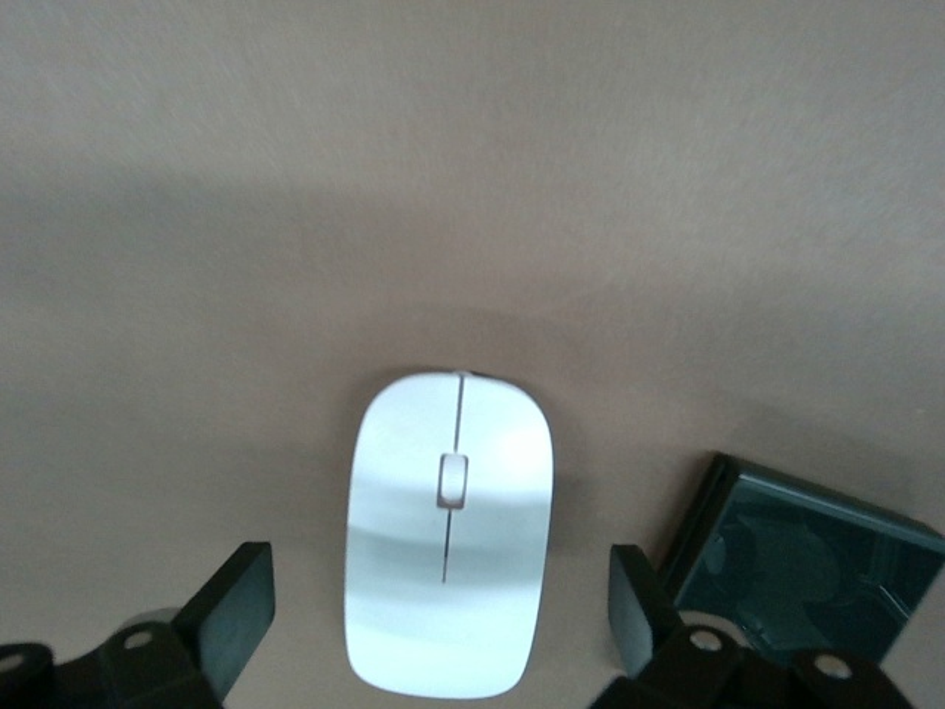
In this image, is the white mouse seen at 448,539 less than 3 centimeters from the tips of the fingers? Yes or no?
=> Yes.
